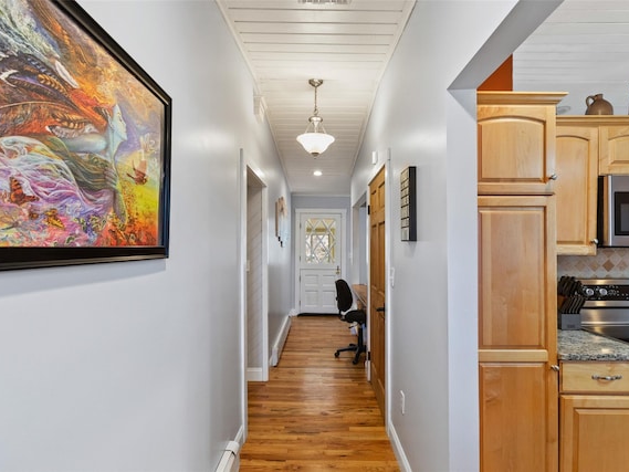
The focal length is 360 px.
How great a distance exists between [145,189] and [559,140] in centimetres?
221

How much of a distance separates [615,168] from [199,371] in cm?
251

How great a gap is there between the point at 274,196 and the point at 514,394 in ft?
10.7

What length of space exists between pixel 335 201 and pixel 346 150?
294cm

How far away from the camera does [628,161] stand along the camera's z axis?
2.13 meters

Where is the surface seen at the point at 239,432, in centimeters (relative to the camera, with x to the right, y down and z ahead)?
(-48, 126, 227)

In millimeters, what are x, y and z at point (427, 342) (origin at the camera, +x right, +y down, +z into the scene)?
(520, 490, 1662)

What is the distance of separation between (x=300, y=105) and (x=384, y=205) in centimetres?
122

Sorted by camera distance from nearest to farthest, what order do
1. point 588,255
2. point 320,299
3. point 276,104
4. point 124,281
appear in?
1. point 124,281
2. point 588,255
3. point 276,104
4. point 320,299

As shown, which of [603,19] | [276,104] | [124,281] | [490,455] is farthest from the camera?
[276,104]

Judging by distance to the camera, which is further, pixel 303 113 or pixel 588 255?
pixel 303 113

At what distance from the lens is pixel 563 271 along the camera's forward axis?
7.65 ft

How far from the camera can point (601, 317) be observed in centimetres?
227

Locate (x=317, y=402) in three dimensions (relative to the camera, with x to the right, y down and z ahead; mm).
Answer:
(26, 1409, 3016)

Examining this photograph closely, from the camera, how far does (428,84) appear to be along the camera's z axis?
1.65 m

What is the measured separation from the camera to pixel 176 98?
128cm

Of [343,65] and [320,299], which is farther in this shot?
[320,299]

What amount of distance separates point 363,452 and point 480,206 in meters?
1.75

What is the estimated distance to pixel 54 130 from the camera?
67cm

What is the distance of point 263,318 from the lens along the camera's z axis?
3404 mm

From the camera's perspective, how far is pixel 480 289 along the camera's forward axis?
5.26ft

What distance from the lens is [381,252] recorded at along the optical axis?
292 cm

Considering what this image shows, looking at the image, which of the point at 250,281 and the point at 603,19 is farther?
the point at 250,281
